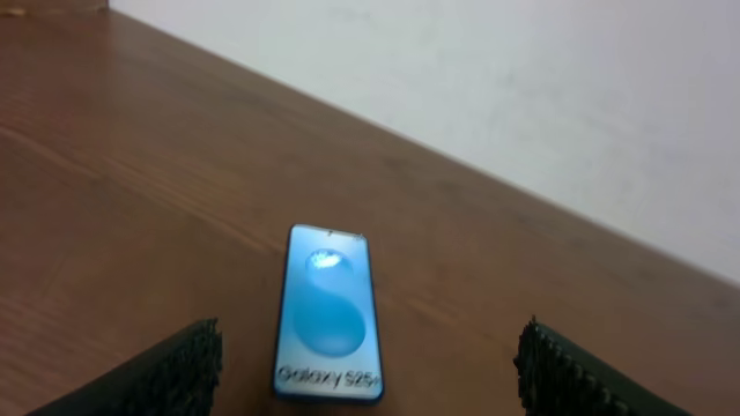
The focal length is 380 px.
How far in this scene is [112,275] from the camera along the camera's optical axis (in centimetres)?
26.0

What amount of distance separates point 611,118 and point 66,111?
2.219 feet

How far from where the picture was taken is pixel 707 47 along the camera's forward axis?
1.556 ft

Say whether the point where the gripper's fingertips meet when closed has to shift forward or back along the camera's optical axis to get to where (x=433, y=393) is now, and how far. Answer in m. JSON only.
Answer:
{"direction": "forward", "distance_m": 0.180}

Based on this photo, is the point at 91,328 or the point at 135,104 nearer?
the point at 91,328

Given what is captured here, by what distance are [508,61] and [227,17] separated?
42.9cm

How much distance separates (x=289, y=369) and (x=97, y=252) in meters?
0.164

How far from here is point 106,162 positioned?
0.341 metres

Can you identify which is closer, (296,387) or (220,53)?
(296,387)

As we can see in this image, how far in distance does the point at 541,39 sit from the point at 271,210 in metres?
0.425

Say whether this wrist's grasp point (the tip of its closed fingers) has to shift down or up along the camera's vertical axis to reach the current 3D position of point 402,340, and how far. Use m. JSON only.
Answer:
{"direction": "down", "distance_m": 0.073}

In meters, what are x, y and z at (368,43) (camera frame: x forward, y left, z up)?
(0.554, 0.007, 0.245)

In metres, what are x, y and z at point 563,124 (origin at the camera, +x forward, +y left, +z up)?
(0.556, -0.284, 0.126)

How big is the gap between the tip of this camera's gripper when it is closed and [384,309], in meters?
0.233

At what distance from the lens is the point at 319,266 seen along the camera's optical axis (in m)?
0.321

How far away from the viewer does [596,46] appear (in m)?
0.497

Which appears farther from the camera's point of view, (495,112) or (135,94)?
(495,112)

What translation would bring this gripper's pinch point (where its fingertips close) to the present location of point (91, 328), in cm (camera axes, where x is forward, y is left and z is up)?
(13.4, 17.2, -4.0)

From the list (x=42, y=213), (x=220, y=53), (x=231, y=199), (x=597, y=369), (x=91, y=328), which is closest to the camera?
(x=597, y=369)

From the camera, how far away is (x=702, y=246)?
2.015ft

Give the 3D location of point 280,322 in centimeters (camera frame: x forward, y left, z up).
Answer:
(26.8, 6.6, -8.2)

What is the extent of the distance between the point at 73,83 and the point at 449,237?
0.459 meters

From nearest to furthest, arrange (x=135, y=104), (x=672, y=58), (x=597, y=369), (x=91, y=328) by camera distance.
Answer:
1. (x=597, y=369)
2. (x=91, y=328)
3. (x=135, y=104)
4. (x=672, y=58)

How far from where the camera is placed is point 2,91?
36.6cm

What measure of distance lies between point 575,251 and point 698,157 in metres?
0.241

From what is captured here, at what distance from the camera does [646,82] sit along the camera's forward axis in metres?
0.507

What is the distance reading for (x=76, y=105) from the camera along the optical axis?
0.389 metres
